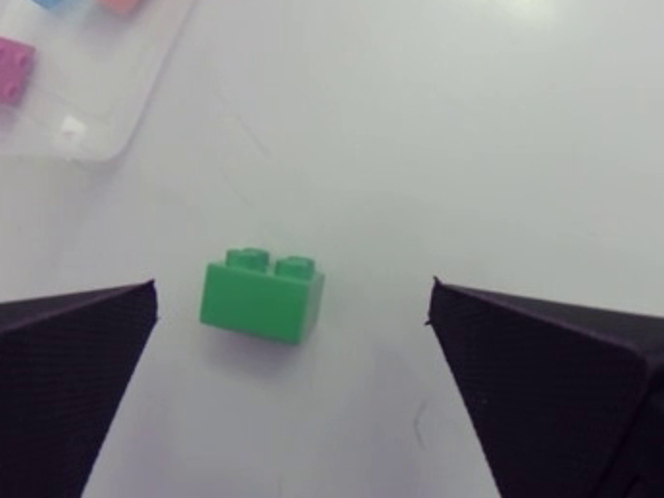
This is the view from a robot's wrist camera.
The estimated depth of the surface at (499,377) from the camera is 0.077 meters.
The estimated depth of the surface at (235,208) from the camera is 0.159 meters.
The estimated depth of the surface at (441,450) from the camera is 0.152 meters.
The estimated depth of the surface at (491,12) from the camera is 0.144 meters.
